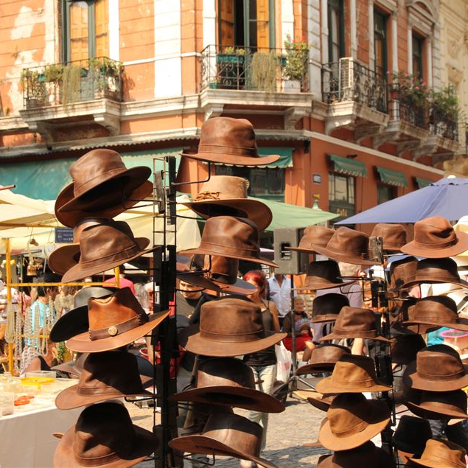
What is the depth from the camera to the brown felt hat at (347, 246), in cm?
454.3
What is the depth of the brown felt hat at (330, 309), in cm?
470.3
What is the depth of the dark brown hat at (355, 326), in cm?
435.9
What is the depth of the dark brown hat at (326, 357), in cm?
444.1
